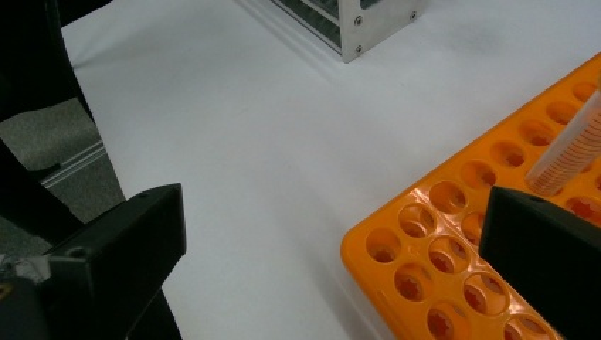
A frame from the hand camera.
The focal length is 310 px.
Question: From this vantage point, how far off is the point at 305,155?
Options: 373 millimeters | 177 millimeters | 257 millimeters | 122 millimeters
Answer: 257 millimeters

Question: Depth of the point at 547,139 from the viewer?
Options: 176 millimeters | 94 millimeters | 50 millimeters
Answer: 176 millimeters

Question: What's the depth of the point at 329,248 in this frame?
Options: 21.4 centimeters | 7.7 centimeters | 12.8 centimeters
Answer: 21.4 centimeters

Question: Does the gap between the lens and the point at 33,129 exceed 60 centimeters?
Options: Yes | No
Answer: Yes

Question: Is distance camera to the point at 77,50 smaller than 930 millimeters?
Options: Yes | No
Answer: Yes

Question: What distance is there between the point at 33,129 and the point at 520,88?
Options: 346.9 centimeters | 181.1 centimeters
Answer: 181.1 centimeters

